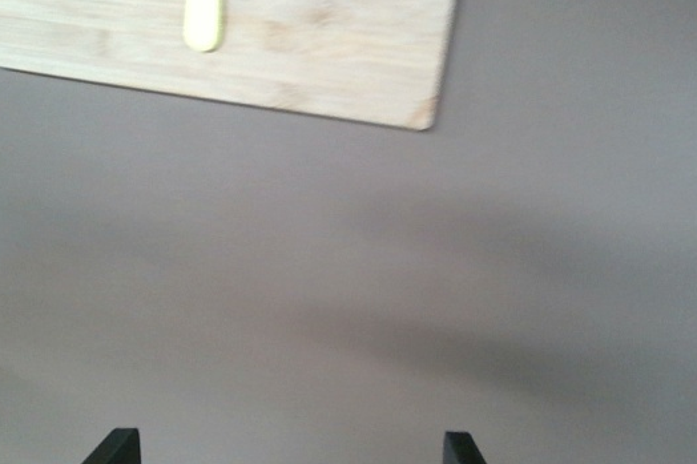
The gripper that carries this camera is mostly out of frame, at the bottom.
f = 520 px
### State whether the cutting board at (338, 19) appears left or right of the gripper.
Right

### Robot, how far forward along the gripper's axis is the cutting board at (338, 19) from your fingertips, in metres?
0.192 metres

